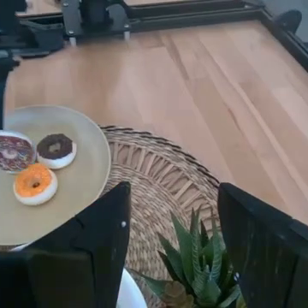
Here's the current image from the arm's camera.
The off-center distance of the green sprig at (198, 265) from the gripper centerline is 2.7 centimeters to the right.
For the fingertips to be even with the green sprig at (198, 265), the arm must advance 7.4 centimeters.
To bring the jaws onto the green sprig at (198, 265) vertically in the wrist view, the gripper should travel 10.1 centimeters down.
